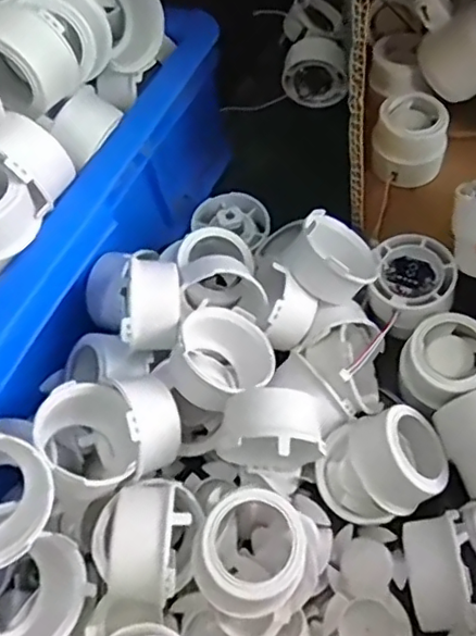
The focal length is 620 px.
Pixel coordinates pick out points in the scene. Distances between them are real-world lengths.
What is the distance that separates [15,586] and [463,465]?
23.8 centimetres

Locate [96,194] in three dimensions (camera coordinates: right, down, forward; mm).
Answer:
(-79, -70, 350)

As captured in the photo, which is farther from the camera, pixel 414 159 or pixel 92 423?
pixel 414 159

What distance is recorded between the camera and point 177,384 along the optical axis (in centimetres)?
33.3

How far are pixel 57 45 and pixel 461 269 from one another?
0.253m

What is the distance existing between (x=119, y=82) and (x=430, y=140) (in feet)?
0.688

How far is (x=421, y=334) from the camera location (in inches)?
14.05

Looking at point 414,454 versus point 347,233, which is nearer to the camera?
point 414,454

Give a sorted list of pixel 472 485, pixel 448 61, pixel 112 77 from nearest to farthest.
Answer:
1. pixel 472 485
2. pixel 112 77
3. pixel 448 61

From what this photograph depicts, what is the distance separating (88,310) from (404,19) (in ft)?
1.065

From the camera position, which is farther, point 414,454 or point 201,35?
point 201,35

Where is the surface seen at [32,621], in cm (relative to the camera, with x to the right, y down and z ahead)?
(-9.7, 14.3, 32.2)

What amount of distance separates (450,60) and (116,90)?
22.8 centimetres

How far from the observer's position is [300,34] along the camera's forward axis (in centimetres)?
50.3

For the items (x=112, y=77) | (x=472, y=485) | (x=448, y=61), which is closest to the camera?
(x=472, y=485)

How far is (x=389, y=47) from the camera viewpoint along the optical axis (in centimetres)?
46.6

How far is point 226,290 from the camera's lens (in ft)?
1.229

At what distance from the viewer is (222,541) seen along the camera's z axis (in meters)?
0.322

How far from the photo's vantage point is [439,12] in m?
0.406

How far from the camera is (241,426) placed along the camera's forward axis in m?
0.297

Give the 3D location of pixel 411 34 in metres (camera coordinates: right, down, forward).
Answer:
(0.136, -0.223, 0.459)

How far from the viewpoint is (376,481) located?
1.062 ft

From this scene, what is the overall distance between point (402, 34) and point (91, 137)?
26.6cm
